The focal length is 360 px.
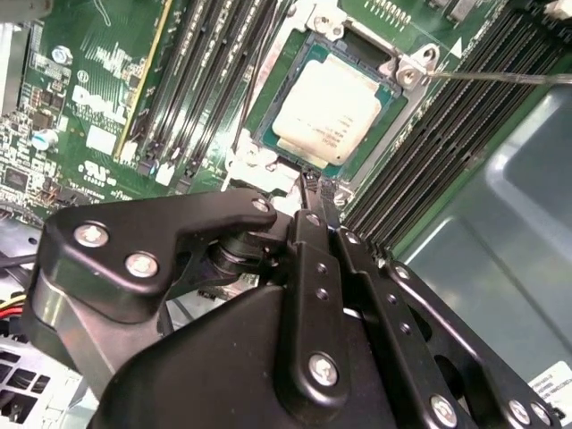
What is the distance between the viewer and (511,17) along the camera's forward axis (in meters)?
0.153

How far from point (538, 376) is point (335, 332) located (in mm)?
101

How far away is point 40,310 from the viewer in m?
0.073

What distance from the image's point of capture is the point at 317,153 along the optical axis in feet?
0.589

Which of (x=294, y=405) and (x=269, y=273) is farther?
(x=269, y=273)

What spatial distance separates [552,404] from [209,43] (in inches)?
7.55

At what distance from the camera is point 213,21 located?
0.502 feet

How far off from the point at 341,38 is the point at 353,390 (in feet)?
0.466

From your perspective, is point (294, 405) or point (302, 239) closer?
point (294, 405)

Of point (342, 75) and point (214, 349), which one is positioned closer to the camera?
point (214, 349)

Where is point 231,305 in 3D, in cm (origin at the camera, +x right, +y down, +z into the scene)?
(-1.2, 2.1, 7.9)

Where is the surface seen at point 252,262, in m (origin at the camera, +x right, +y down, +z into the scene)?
(-0.010, 0.016, 0.115)

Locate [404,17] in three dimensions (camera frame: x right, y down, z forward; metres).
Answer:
(0.053, -0.086, 0.155)

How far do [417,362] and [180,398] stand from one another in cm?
5.1

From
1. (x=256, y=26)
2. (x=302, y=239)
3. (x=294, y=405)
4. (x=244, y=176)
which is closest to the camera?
(x=294, y=405)

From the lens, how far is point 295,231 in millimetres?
116

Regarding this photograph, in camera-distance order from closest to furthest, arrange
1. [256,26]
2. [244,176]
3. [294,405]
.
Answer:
[294,405] → [256,26] → [244,176]

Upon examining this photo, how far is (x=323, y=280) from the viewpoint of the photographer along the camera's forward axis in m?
0.092

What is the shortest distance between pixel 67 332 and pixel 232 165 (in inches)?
5.03

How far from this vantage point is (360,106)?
168 mm

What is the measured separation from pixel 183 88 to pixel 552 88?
0.180 m

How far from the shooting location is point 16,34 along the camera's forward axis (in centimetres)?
15.0

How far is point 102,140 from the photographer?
183 mm
